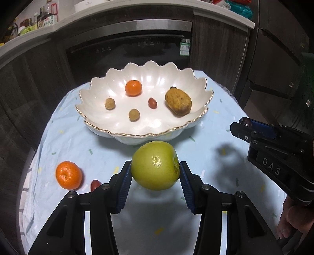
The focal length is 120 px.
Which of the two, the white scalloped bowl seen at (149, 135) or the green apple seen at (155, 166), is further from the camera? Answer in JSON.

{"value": "white scalloped bowl"}

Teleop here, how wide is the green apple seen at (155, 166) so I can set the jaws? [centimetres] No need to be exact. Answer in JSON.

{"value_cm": 4}

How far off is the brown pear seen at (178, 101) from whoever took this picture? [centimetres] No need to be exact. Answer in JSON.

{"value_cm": 23}

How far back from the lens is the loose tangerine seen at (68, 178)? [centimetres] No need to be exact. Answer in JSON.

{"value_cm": 14}

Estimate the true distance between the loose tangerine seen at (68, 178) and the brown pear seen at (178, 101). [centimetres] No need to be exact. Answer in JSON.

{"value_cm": 24}

